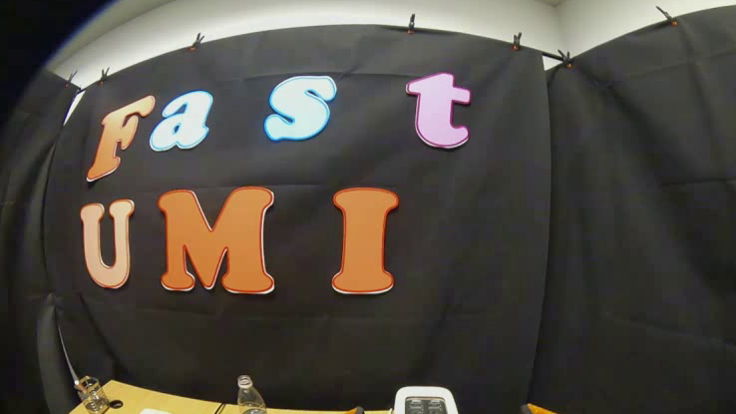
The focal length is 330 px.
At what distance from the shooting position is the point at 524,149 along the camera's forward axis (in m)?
0.715

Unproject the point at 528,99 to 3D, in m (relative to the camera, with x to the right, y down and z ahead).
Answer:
(0.377, -0.340, 0.738)

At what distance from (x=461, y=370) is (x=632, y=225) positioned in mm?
533

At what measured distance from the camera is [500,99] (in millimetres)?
733

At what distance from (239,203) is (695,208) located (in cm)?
91.9

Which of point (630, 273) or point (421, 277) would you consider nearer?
point (630, 273)

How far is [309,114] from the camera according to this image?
760mm

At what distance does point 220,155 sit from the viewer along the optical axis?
0.775m

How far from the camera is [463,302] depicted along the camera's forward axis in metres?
0.676

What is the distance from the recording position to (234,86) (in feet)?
2.651

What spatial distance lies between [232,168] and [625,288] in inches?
35.55

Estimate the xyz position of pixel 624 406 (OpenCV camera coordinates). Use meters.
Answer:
(0.468, 0.384, 0.354)

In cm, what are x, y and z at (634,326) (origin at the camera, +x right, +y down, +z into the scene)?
(47.6, 21.1, 40.9)

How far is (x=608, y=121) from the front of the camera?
1.873 feet

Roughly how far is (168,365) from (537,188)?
112.4 centimetres

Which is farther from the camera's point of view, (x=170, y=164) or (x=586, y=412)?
(x=170, y=164)

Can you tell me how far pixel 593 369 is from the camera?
45.9cm

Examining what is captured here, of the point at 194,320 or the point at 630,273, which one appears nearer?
the point at 630,273

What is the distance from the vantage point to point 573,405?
468mm

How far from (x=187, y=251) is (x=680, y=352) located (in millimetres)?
1082

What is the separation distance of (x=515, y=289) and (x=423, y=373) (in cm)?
31.3
